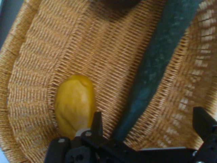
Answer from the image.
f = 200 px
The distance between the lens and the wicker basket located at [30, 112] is 29.5 centimetres.
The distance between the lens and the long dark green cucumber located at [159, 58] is 25.2 centimetres.
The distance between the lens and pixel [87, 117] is 26.6 centimetres.
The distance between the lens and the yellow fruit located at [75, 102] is 26.9 centimetres.
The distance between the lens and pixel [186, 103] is 27.9 centimetres.
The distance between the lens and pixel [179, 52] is 29.9 centimetres.
